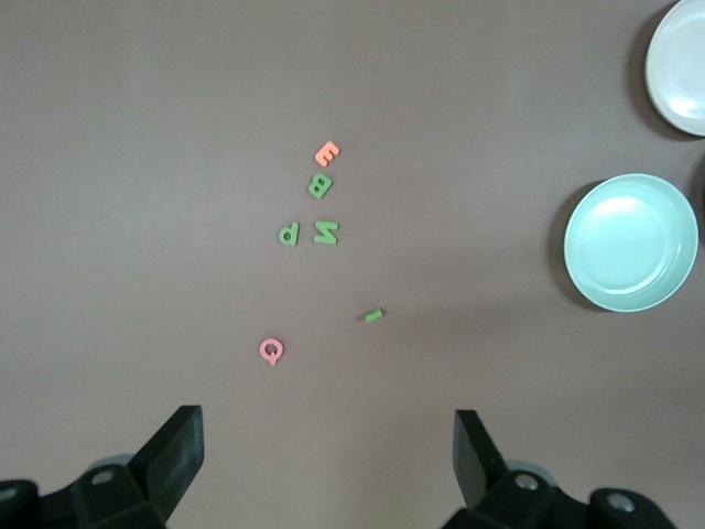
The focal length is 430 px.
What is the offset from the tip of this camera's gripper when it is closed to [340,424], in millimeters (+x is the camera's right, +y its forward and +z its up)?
(-12, 477, -172)

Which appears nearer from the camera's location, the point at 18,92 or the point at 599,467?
the point at 18,92

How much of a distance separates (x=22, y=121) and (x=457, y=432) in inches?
27.97

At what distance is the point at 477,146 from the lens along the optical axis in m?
0.613

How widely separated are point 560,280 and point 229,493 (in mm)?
593

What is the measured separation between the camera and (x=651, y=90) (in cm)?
59.9

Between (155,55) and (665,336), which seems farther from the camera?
(665,336)

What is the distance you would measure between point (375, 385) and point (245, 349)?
7.84 inches

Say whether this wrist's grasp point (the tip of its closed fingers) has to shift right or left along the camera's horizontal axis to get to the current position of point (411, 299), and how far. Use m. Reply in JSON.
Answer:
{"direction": "right", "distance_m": 0.092}

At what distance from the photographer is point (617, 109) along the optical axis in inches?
24.27

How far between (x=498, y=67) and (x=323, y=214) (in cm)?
32.6

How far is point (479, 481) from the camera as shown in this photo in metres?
0.118

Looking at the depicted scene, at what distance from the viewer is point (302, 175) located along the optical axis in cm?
60.7

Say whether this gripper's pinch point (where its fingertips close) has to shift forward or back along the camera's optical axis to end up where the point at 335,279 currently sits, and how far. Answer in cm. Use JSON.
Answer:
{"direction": "forward", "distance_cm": 45.7}

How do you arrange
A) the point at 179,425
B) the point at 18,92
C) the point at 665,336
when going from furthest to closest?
the point at 665,336 > the point at 18,92 > the point at 179,425

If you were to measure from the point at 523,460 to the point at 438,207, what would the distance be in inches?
16.20

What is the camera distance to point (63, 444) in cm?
62.7

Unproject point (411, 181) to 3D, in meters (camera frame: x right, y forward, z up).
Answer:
(0.080, 0.614, 0.126)

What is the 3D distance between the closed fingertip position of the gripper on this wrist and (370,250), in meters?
0.466

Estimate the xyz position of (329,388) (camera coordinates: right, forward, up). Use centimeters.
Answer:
(-3.9, 63.6, -17.7)

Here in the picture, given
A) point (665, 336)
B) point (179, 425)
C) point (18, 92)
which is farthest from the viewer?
point (665, 336)

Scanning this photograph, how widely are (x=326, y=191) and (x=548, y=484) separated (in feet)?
1.773

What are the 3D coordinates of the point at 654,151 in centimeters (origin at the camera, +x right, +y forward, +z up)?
(44.1, 62.4, 17.4)

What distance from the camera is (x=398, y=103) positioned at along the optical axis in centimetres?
60.3

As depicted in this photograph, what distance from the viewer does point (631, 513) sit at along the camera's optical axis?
92 millimetres

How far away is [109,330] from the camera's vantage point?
0.615 m

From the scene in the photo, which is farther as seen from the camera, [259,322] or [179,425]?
[259,322]
